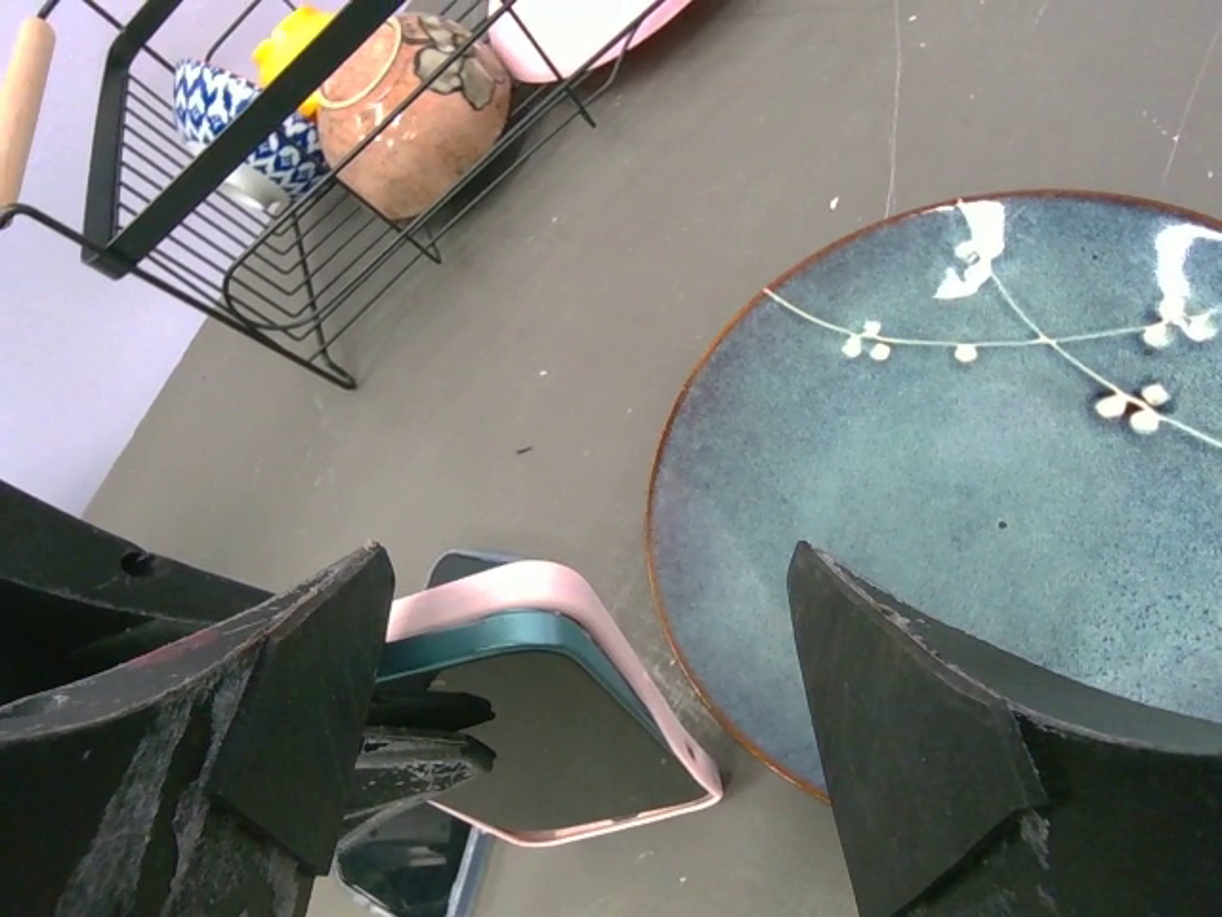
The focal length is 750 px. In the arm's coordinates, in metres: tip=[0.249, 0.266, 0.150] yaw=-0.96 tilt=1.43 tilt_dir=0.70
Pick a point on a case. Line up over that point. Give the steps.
Case: at (493, 595)
Spot straight below the gripper: (787, 691)
Gap right in the picture ~ -0.017 m
Gap up in the picture ~ -0.005 m, ignoring height (the point only appears above the landing spot because of the viewpoint)
Picture right, in the arm's axes = (cos(yaw), sin(yaw)) = (cos(-0.96), sin(-0.96)) = (0.574, -0.819)
Picture up, in the arm's axes = (-sin(yaw), cos(yaw)) = (0.819, 0.574)
Move = gap right * picture right + gap up * picture up = -0.017 * (0.574, -0.819) + (-0.005) * (0.819, 0.574) = (-0.014, 0.011) m
Target = tip + move = (0.249, 0.266) + (-0.014, 0.011) = (0.235, 0.277) m
Length of the move = sqrt((-0.014)**2 + 0.011**2) = 0.018 m
Lined up already (within 0.02 m)? 0.018 < 0.02, so yes
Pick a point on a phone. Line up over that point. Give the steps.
Phone: at (556, 734)
Spot straight below the gripper: (787, 691)
Gap right in the picture ~ -0.029 m
Gap up in the picture ~ -0.024 m
Picture right, in the arm's axes = (cos(yaw), sin(yaw)) = (cos(-0.96), sin(-0.96)) = (0.574, -0.819)
Picture up, in the arm's axes = (-sin(yaw), cos(yaw)) = (0.819, 0.574)
Move = gap right * picture right + gap up * picture up = -0.029 * (0.574, -0.819) + (-0.024) * (0.819, 0.574) = (-0.036, 0.010) m
Target = tip + move = (0.249, 0.266) + (-0.036, 0.010) = (0.213, 0.276) m
Length of the move = sqrt((-0.036)**2 + 0.010**2) = 0.037 m
Lined up already (within 0.02 m)? 0.037 >= 0.02, so no
